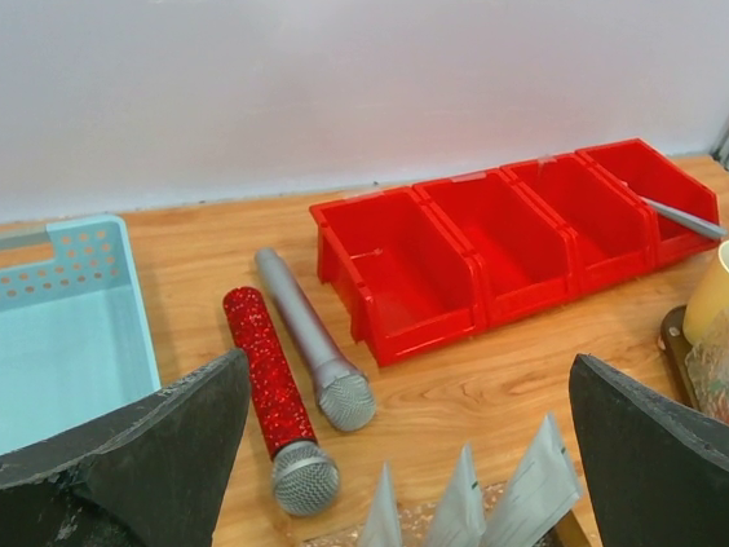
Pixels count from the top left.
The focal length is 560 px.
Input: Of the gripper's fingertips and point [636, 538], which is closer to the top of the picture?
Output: the gripper's fingertips
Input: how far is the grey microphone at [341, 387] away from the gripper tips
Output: ~32.8 cm
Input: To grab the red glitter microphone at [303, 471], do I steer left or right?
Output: left
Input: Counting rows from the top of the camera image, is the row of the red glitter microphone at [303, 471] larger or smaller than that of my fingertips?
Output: larger
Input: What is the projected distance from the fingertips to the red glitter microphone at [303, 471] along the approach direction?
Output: ~7.8 cm
